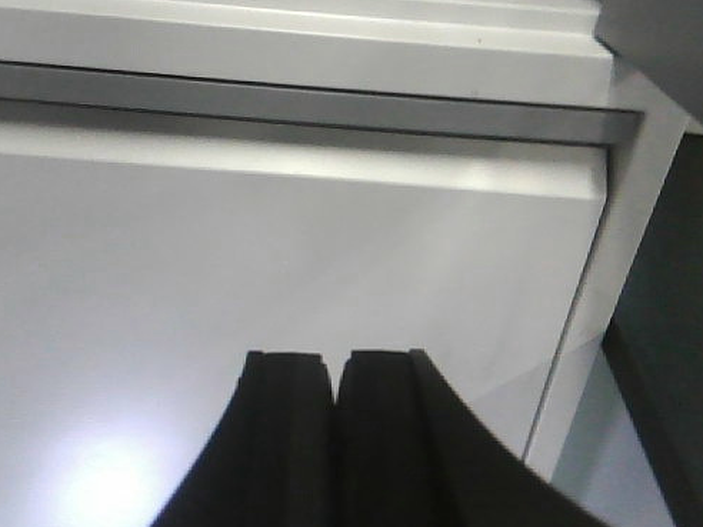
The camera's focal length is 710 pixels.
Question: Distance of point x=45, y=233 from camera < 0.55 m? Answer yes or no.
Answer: Yes

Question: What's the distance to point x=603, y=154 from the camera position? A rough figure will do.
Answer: It's about 33 cm away.

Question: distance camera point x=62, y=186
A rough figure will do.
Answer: Looks like 33 cm.

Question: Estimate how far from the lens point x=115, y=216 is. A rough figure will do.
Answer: 34 cm from the camera.

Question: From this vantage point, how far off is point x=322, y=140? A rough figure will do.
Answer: 32 cm or so.

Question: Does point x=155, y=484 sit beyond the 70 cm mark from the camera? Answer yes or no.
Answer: No

